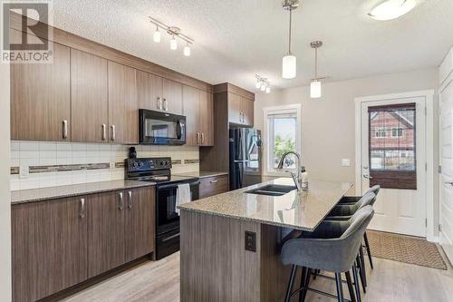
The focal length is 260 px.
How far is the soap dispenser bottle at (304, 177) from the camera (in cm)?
262.1
